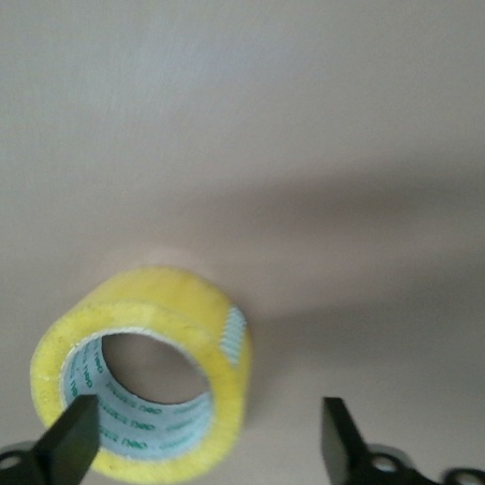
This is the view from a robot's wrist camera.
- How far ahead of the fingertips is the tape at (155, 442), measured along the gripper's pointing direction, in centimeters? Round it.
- Roughly 4 cm.
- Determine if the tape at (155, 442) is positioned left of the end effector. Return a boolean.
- True
